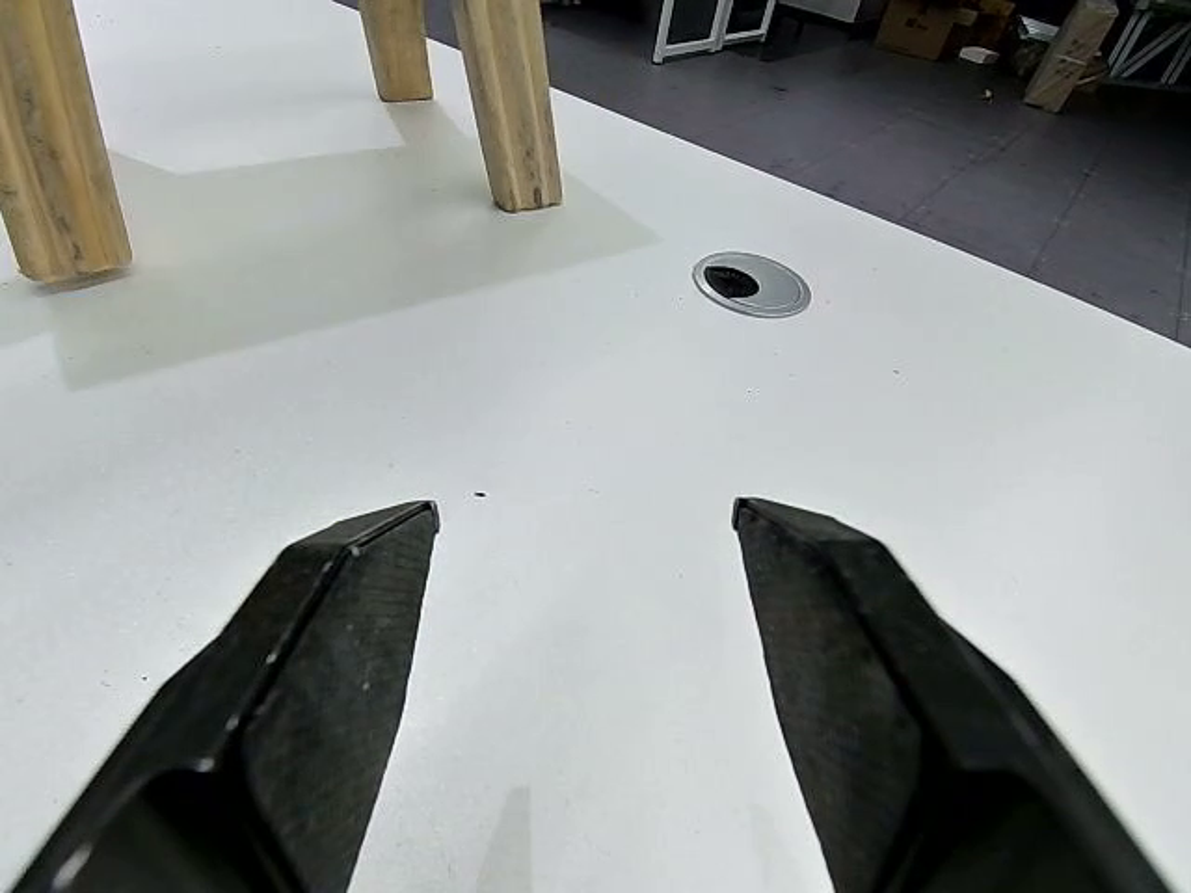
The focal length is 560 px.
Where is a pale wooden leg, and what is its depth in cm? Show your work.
Location: (503, 41)
Endpoints: (476, 107), (548, 97)
Span in pixels = √((548 − 476)² + (107 − 97)²) = 73 px
Real span ≈ 4.1 cm
Depth = focal length × real span / span in pixels = 560 × 4.1 / 73 = 31.5 cm
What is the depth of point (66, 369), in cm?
21.8
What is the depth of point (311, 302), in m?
0.260
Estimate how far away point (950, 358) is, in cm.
29.0
